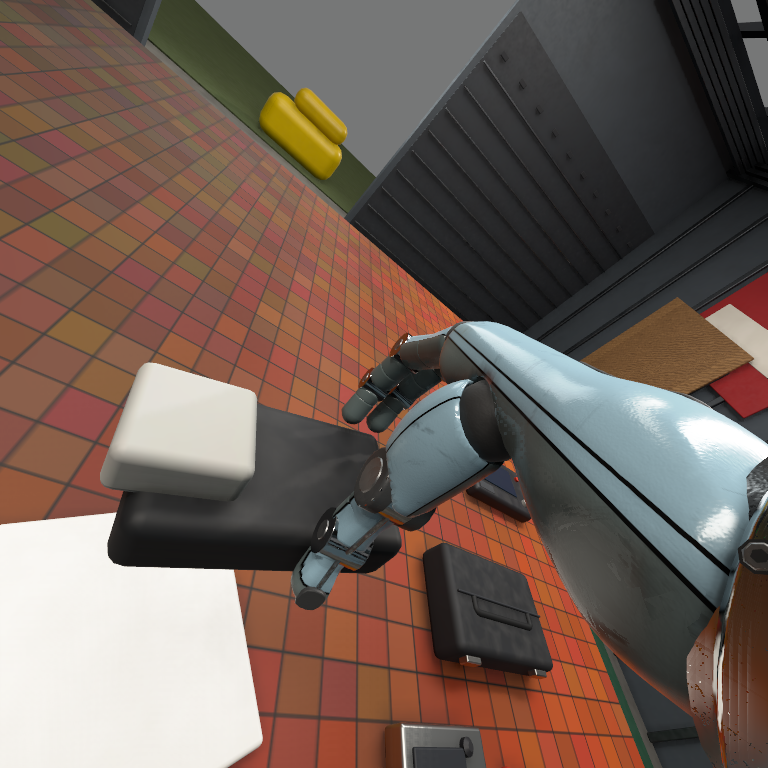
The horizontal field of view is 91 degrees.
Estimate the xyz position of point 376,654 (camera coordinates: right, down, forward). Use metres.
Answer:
(-0.015, 0.535, 0.742)

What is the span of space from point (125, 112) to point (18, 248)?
34.62 inches

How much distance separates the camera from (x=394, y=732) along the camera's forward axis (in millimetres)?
646

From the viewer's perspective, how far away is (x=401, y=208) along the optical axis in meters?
4.75

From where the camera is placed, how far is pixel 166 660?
506 mm

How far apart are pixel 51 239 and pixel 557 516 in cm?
107.6

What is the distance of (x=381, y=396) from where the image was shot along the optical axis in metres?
0.23

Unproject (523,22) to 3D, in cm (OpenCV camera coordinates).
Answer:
(135.7, -351.7, 364.7)

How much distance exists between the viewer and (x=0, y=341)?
0.61 meters

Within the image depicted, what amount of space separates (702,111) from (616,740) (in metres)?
5.91

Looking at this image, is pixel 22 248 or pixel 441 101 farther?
pixel 441 101

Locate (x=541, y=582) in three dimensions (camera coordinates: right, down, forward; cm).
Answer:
(56.5, 71.2, 134.5)

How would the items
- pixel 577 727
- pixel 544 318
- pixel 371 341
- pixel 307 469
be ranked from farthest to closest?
pixel 544 318 → pixel 371 341 → pixel 577 727 → pixel 307 469

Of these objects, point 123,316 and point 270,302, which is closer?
point 123,316

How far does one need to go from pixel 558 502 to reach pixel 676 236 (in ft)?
20.92

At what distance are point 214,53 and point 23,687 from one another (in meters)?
7.75

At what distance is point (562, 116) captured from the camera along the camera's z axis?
4174 millimetres

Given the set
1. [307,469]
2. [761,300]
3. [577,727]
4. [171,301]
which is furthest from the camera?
[761,300]

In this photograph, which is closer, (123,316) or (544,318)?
(123,316)

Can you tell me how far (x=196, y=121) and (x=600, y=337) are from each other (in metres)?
5.01

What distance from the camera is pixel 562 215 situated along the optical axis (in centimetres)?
486.2

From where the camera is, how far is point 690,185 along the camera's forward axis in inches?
186.31

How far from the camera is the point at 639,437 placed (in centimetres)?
6.1
